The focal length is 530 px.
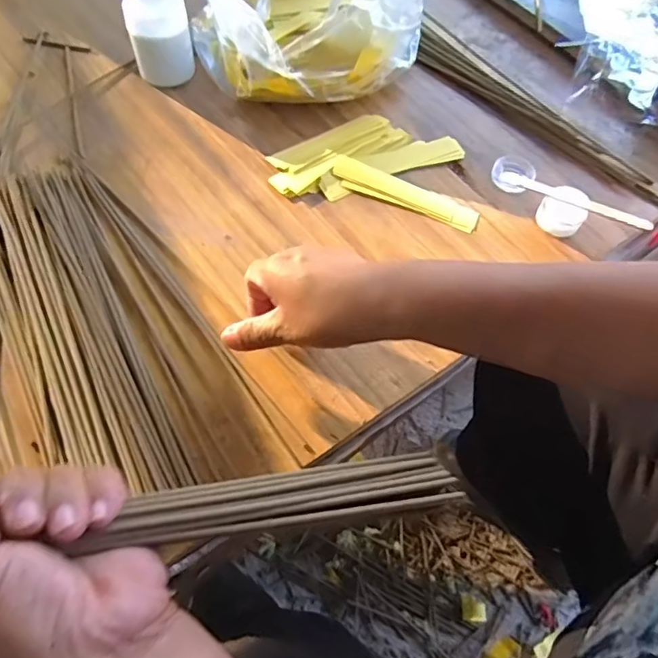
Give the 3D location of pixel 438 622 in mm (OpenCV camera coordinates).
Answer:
(140, 376, 685)

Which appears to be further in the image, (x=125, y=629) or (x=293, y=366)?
(x=293, y=366)

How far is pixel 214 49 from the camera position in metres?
0.518

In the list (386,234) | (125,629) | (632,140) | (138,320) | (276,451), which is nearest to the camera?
(125,629)

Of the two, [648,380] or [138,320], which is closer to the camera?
[648,380]

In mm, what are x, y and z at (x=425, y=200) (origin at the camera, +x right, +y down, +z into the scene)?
(84, -111, 460)

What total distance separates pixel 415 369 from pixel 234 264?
163 millimetres

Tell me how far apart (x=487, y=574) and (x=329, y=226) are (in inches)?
21.20

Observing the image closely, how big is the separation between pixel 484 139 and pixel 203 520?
0.431 metres

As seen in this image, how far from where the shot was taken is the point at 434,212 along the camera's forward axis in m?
0.456

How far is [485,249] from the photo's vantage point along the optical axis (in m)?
0.440

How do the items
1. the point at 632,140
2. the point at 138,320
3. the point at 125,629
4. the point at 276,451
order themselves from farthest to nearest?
1. the point at 632,140
2. the point at 138,320
3. the point at 276,451
4. the point at 125,629

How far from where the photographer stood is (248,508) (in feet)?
0.780

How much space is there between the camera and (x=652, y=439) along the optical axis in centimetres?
37.8

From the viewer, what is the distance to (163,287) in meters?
0.402

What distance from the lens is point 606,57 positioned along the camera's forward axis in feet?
1.691

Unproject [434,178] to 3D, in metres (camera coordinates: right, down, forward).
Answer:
(0.094, -0.135, 0.474)

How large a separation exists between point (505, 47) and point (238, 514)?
1.845ft

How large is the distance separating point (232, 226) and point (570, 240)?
286 mm

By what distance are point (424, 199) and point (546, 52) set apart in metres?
0.256

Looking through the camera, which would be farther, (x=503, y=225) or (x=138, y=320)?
(x=503, y=225)

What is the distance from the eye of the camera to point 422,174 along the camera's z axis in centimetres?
47.4

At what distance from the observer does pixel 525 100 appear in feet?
1.697
